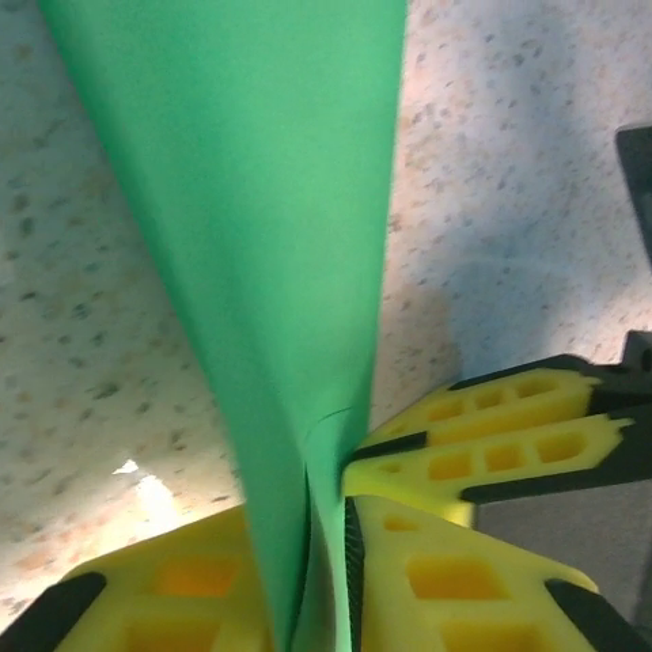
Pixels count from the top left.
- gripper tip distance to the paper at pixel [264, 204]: 2.4 in
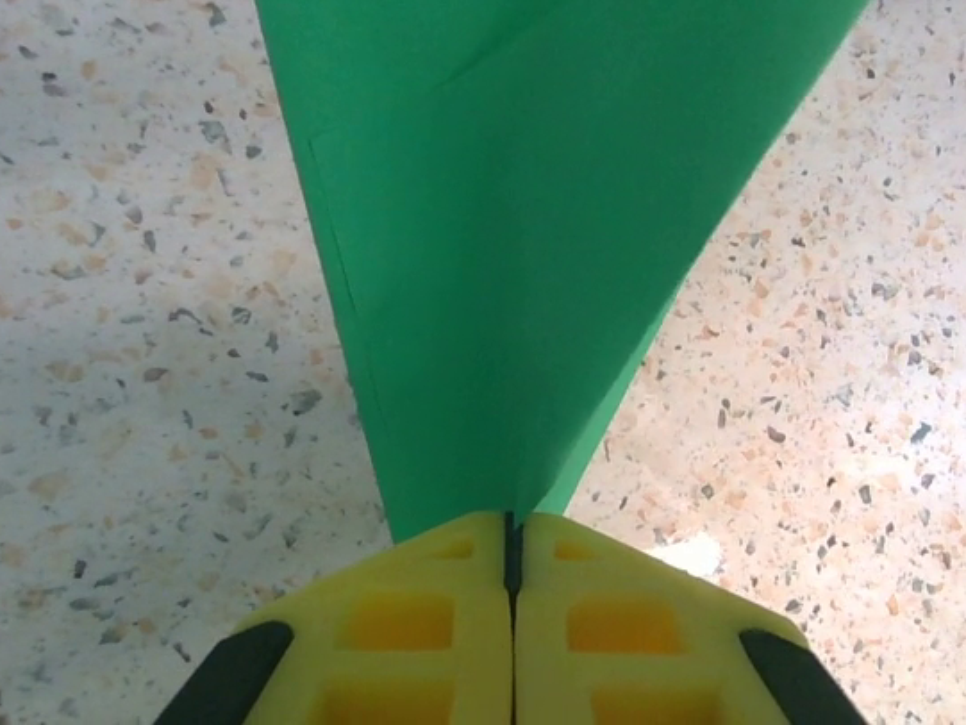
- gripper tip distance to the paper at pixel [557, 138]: 2.3 in
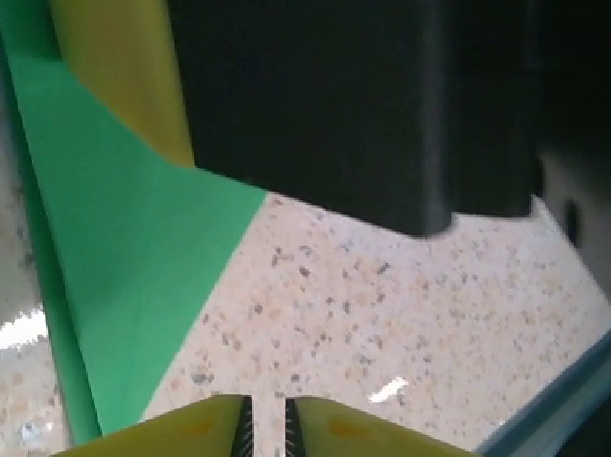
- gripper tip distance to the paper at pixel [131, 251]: 1.9 in
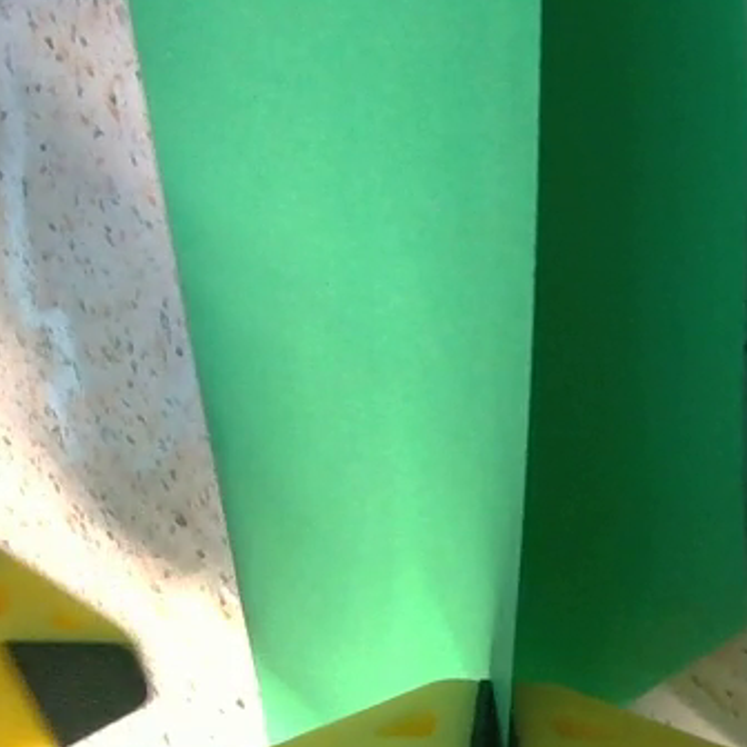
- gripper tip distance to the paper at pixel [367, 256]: 2.2 in
